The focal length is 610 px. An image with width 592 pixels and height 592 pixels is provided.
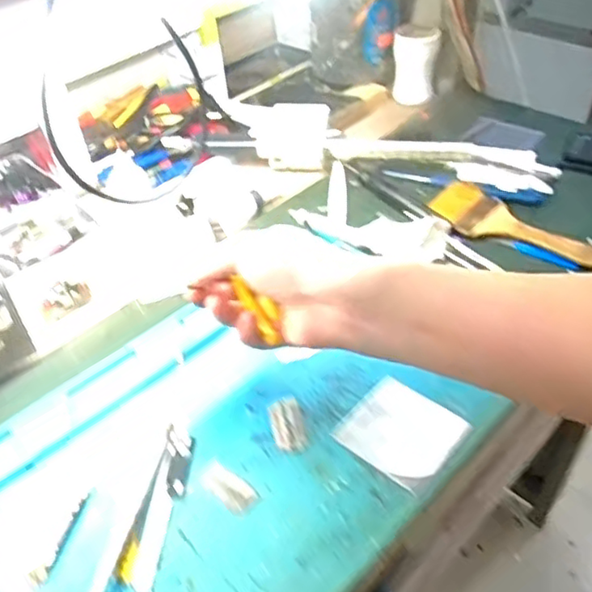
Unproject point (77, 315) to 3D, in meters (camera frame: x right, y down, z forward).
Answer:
(-0.185, 0.017, 0.520)

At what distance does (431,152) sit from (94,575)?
1.599 feet

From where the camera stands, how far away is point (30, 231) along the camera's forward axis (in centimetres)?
60.8

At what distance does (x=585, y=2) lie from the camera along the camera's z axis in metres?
1.16

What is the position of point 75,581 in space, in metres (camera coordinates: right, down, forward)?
(-0.125, 0.163, 0.351)

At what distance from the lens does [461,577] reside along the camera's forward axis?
1081 mm

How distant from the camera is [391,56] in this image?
75.0 cm

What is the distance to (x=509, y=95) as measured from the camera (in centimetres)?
74.2

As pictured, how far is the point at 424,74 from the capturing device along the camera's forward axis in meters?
0.76

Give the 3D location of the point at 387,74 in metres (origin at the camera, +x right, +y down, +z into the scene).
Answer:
(0.115, -0.278, 0.767)

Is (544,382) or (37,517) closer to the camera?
(544,382)

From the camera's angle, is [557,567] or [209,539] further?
[557,567]

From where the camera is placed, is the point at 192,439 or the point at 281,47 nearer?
the point at 192,439

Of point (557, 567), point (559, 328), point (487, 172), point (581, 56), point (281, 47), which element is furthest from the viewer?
point (581, 56)

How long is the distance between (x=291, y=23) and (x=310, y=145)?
338mm

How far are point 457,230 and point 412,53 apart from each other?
0.29 m

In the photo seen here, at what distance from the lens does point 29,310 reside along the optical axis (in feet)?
1.71

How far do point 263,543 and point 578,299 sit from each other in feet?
0.73

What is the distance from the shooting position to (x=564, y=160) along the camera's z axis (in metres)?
0.63

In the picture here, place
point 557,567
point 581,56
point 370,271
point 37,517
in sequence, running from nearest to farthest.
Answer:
point 370,271 → point 37,517 → point 557,567 → point 581,56

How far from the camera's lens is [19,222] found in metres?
0.61

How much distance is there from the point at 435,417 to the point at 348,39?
0.51 metres

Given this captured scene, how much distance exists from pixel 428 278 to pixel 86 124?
1.713 feet
